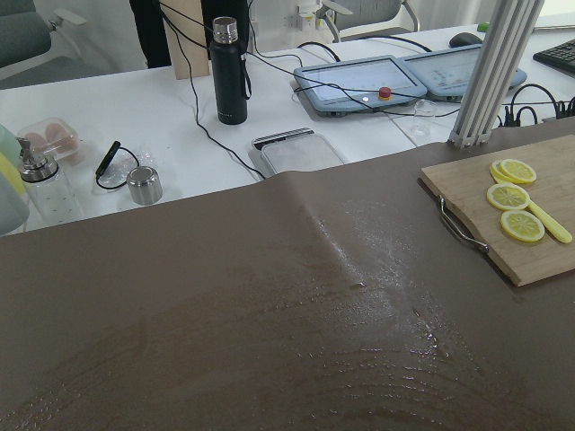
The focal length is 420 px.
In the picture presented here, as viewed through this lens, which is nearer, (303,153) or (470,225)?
(470,225)

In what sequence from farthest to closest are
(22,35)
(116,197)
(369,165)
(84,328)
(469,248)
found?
(22,35)
(116,197)
(369,165)
(469,248)
(84,328)

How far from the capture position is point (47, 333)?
488 millimetres

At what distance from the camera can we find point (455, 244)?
592mm

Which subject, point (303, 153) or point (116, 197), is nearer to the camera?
point (116, 197)

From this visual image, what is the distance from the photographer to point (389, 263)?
56.7 centimetres

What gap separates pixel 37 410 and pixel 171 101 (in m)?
0.810

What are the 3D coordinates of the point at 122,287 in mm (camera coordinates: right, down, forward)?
(-212, 90, 535)

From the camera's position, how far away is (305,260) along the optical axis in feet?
1.867

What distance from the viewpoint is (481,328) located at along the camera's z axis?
500 mm

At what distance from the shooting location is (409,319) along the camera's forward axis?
507 mm

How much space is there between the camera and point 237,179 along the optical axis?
2.781 feet

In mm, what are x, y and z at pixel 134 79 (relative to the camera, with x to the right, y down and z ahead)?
(-420, -379, 1142)

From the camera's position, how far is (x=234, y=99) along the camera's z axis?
3.110ft

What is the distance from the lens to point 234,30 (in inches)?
33.80

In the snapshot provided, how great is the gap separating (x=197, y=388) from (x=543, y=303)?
0.432 meters

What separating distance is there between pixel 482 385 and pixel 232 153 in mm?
651

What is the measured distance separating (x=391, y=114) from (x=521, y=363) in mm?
696

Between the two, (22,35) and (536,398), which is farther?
(22,35)

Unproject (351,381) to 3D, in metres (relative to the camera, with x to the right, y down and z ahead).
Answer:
(0.069, 0.177, 0.453)

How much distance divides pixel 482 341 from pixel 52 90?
3.761 ft

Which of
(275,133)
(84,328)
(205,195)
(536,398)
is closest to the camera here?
(536,398)

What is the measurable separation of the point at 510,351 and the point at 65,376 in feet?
1.636
